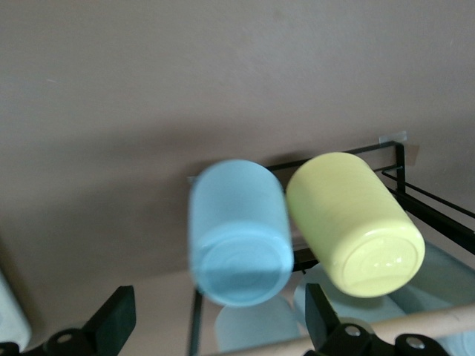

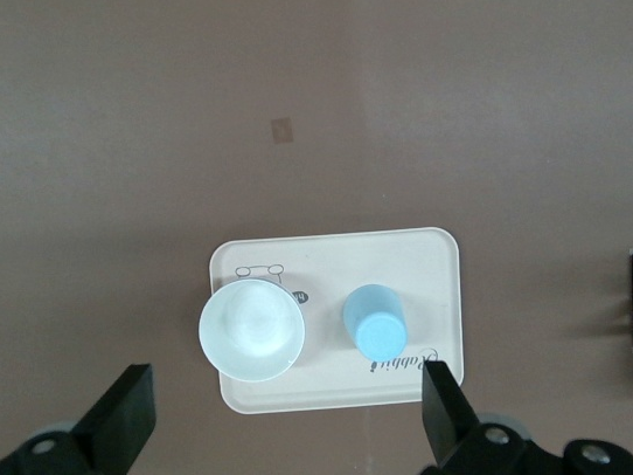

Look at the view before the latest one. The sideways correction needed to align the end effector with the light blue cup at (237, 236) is 9 mm right.
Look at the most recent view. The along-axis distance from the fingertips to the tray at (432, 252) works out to 398 mm.
